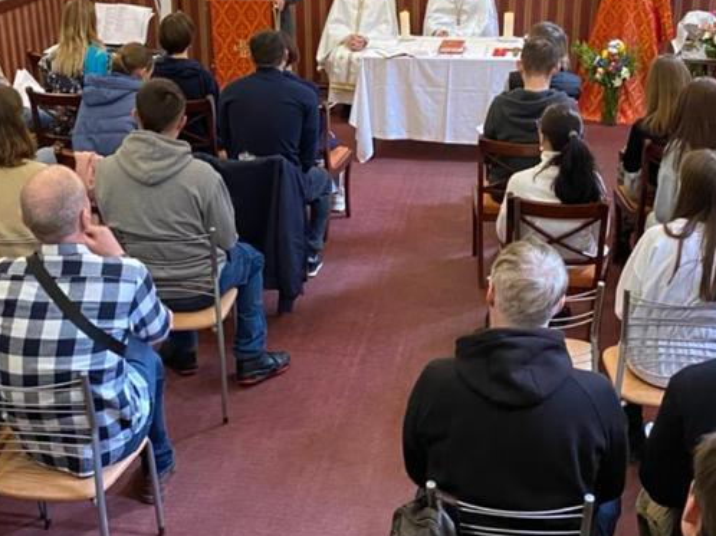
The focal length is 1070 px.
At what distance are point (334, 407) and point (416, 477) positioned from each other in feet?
5.70

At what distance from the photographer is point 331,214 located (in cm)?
623

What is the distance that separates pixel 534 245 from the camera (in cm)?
246

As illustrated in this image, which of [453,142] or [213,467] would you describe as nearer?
[213,467]

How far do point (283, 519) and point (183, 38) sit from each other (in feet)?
9.53

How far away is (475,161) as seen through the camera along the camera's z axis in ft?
23.8

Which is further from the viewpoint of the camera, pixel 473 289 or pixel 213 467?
pixel 473 289

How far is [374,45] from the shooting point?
727 cm

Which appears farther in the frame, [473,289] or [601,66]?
[601,66]

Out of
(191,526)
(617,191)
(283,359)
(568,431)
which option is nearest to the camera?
(568,431)

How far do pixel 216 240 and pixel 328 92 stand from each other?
4.58 meters

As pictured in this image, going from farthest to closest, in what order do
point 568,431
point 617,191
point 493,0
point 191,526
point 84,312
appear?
1. point 493,0
2. point 617,191
3. point 191,526
4. point 84,312
5. point 568,431

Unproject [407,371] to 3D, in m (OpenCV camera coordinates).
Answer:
(0.21, 0.43, 4.46)

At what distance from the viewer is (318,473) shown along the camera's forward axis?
3.75 metres

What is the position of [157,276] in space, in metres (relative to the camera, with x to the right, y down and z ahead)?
(-0.73, 0.03, 3.93)

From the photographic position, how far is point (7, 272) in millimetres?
2931

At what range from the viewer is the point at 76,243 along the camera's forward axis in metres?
3.00

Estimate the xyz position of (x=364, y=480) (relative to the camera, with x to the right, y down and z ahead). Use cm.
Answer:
(2, 73, 370)

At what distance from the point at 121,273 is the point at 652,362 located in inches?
63.1

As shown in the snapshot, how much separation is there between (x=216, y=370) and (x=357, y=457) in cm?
91

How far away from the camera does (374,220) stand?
617 cm

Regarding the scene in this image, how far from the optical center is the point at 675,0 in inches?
343

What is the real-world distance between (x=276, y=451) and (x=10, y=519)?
3.06ft
